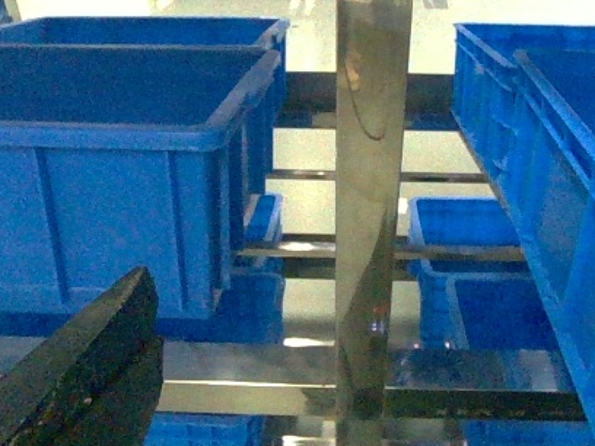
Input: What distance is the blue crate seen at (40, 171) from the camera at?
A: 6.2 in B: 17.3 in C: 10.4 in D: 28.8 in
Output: B
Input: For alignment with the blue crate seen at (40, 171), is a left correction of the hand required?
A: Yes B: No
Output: A
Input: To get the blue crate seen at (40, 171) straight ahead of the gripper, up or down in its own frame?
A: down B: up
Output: A
